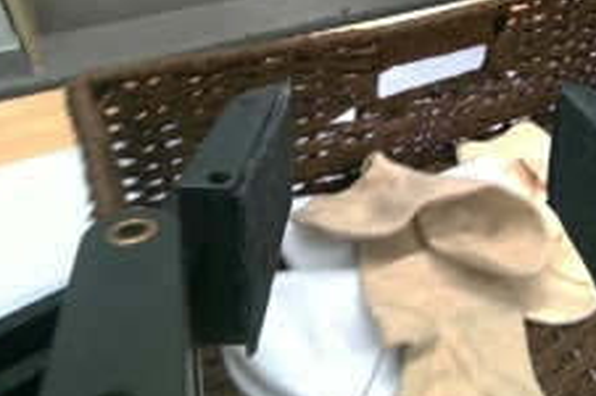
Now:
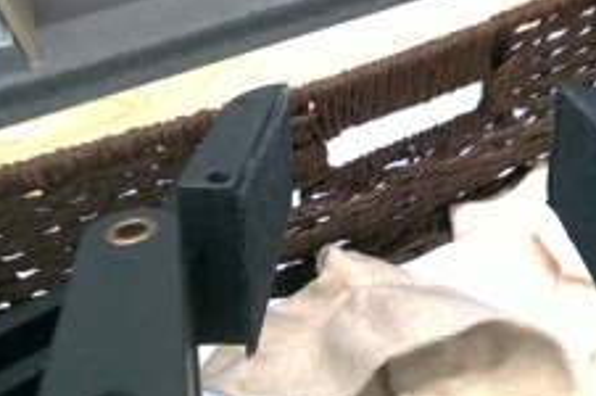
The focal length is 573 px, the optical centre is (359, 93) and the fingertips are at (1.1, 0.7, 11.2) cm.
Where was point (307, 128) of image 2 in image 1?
[369, 58]
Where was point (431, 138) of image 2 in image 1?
[448, 84]
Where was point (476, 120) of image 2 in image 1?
[480, 75]
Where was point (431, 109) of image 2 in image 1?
[450, 61]
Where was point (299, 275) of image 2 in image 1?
[344, 183]
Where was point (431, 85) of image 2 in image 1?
[452, 41]
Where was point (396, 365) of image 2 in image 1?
[426, 221]
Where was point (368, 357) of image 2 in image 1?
[410, 207]
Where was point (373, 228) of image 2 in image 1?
[401, 148]
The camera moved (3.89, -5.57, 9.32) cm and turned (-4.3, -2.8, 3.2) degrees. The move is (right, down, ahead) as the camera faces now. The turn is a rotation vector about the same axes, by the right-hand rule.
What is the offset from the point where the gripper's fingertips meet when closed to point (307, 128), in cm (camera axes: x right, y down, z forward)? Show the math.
Match in image 1: (369, 58)
Lens distortion: small
Without the rotation = (369, 58) rotated by (4.3, 2.8, -3.2) degrees = (394, 13)
Disparity in y = 13 - 128 = -115 px
Pixels from centre = 13 - 93 = -80 px
Depth = (focal length × move down - pixels from centre × move ahead) / disparity = (573 × (-5.57) - (-80) × 9.32) / (-115) = (-3191.61 - (-745.6)) / (-115) = -2446.01 / (-115) = 21.3 cm
Right of the camera = (x - centre x) × depth / focal length = (307 - 359) × 21.3 / 573 = -1.9 cm
Down from the camera = (y - centre y) × depth / focal length = (128 - 93) × 21.3 / 573 = 1.3 cm
Offset = (right, down, depth) - fingertips = (-1.9, 1.3, 21.3) - (1.1, 0.7, 11.2) = (-3.0, 0.6, 10.1) cm
Is that point where the fingertips would close? no
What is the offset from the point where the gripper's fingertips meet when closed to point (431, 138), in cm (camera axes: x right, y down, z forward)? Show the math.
Match in image 1: (448, 84)
Lens distortion: small
Without the rotation = (448, 84) rotated by (4.3, 2.8, -3.2) degrees = (476, 35)
Disparity in y = 35 - 138 = -103 px
Pixels from centre = 35 - 93 = -58 px
Depth = (focal length × move down - pixels from centre × move ahead) / disparity = (573 × (-5.57) - (-58) × 9.32) / (-103) = (-3191.61 - (-540.56)) / (-103) = -2651.05 / (-103) = 25.7 cm
Right of the camera = (x - centre x) × depth / focal length = (431 - 359) × 25.7 / 573 = 3.2 cm
Down from the camera = (y - centre y) × depth / focal length = (138 - 93) × 25.7 / 573 = 2.0 cm
Offset = (right, down, depth) - fingertips = (3.2, 2.0, 25.7) - (1.1, 0.7, 11.2) = (2.1, 1.3, 14.5) cm
Is that point where the fingertips would close? no
